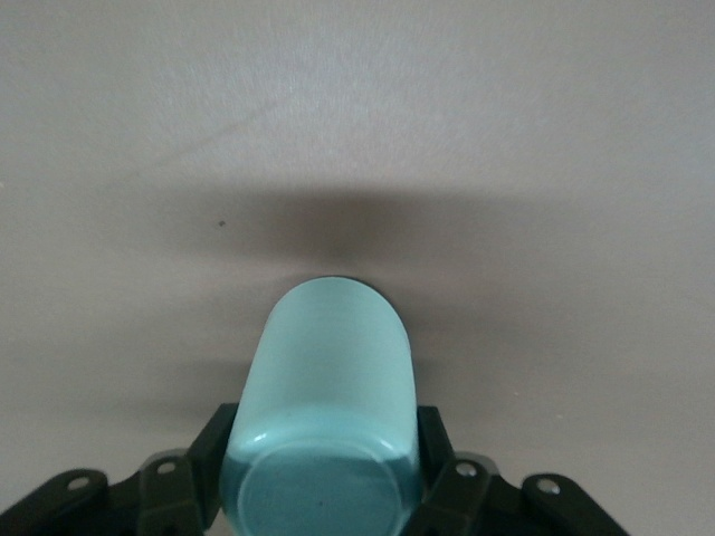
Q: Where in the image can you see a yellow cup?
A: not found
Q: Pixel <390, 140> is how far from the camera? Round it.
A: 17 cm
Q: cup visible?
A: yes
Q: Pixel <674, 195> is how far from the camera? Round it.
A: 18 cm
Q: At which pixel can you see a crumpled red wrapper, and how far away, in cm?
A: crumpled red wrapper not visible
